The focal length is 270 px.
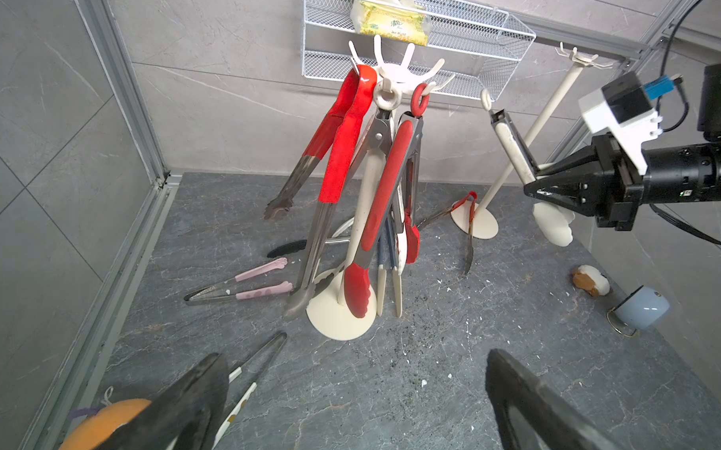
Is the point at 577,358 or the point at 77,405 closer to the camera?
the point at 77,405

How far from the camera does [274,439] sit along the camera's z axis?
14.57 inches

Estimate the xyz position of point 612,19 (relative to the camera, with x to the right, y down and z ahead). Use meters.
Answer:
(0.595, -0.455, 0.624)

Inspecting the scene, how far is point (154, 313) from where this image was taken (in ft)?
1.445

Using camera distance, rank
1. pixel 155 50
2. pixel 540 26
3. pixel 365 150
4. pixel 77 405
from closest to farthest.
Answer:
pixel 365 150 < pixel 77 405 < pixel 155 50 < pixel 540 26

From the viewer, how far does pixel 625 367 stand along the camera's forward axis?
21.68 inches

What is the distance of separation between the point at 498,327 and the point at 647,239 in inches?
20.00

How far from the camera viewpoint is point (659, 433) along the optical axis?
479 mm

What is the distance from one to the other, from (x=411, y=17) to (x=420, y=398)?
0.594 meters

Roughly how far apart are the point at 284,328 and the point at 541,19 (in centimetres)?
82.1

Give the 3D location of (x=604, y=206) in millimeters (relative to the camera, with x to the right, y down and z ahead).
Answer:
(279, -20, 308)

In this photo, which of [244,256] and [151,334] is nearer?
[151,334]

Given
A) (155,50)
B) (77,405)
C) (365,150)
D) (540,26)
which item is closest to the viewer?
(365,150)

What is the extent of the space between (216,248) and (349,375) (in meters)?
0.349

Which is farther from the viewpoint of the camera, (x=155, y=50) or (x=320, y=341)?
(x=155, y=50)

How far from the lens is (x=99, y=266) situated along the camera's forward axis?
49.4 cm

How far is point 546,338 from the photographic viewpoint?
21.93 inches

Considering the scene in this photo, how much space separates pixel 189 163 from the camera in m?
0.685

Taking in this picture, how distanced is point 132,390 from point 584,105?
25.55 inches

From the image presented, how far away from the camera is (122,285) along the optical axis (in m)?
0.475

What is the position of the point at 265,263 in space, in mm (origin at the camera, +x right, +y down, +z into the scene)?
(-194, 73, 542)

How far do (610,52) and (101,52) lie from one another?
3.725ft

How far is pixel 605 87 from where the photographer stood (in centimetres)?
26.0
